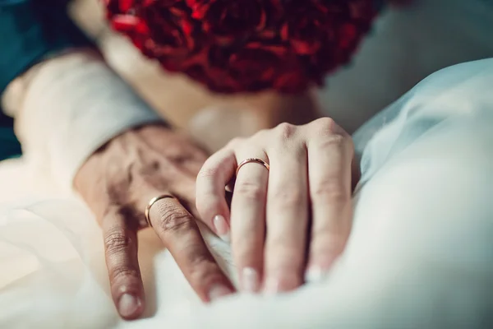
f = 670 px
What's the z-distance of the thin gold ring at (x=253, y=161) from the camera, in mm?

Close to 421 mm.

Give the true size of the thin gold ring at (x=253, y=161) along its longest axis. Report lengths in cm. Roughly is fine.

Around 2 cm long.

